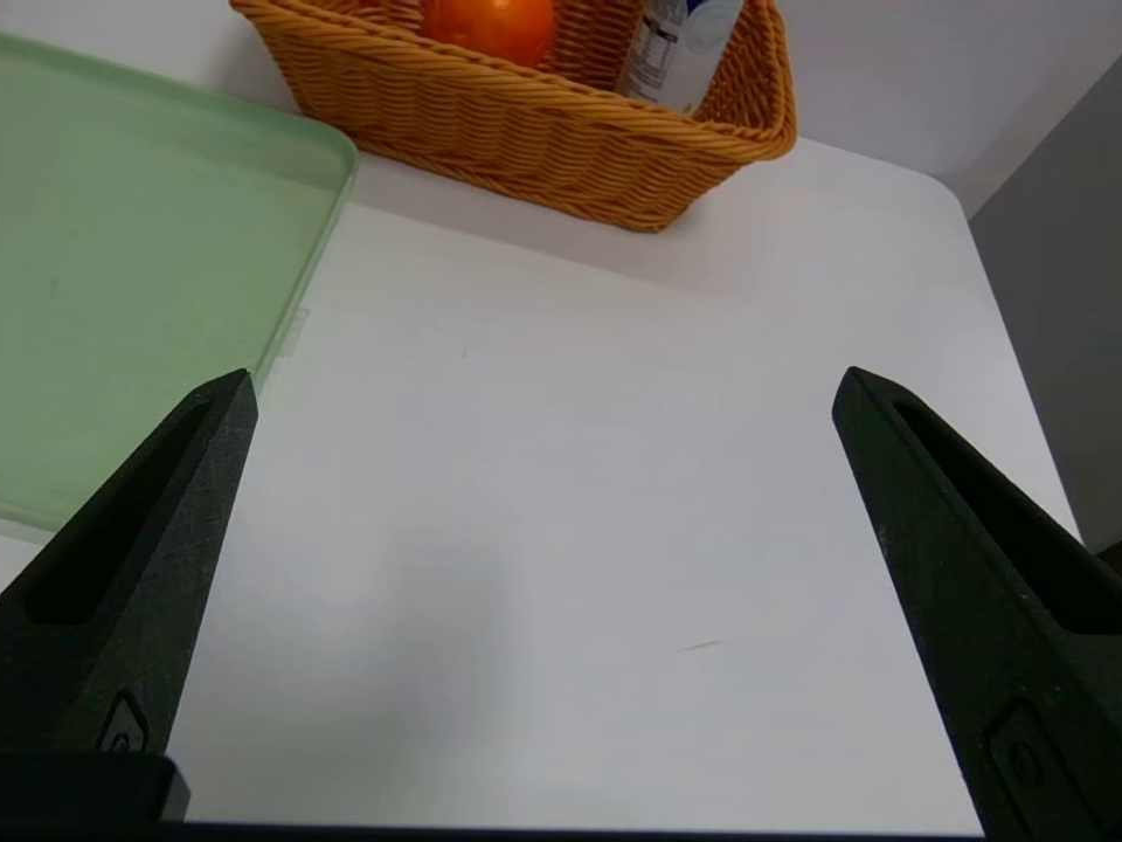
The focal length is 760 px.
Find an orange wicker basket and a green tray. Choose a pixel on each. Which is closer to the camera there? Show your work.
Orange wicker basket: pixel (531, 132), depth ≈ 38.6 cm
Green tray: pixel (47, 261), depth ≈ 34.3 cm
Compare the depths: 34.3 < 38.6
Closer to the camera: green tray
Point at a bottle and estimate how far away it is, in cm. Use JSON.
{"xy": [681, 39], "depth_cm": 39.1}
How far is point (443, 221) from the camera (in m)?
0.415
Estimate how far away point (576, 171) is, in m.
0.406
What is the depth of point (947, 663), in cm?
8.9
